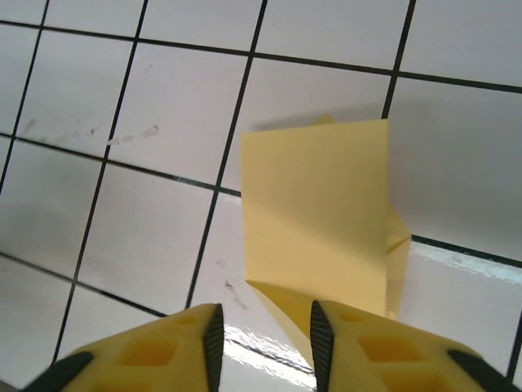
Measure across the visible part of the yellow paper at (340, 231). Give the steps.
Actual size ≈ 10.2 cm
Edge pixels: (245, 251), (399, 220)
Size in the image = √((399 − 245)² + (251 − 220)²) = 157 px
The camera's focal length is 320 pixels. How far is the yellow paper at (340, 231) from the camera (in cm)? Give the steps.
Distance = focal length × actual size ÷ size in the image = 320 × 10.2 ÷ 157 = 20.8 cm
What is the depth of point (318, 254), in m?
0.201
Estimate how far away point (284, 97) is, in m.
0.224
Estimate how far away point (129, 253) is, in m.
0.246
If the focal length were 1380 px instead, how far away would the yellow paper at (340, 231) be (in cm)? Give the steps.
Distance = focal length × actual size ÷ size in the image = 1380 × 10.2 ÷ 157 = 89.7 cm
